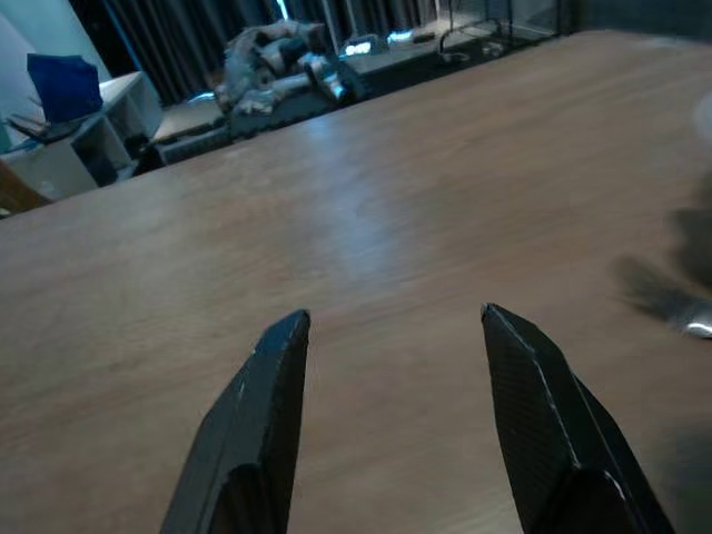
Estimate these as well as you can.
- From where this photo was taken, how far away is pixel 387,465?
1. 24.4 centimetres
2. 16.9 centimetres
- 2
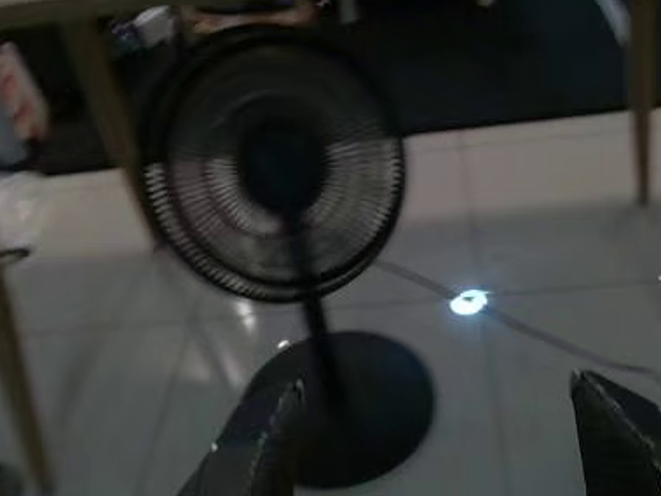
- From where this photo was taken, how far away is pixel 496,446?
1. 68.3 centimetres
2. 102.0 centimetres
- 2
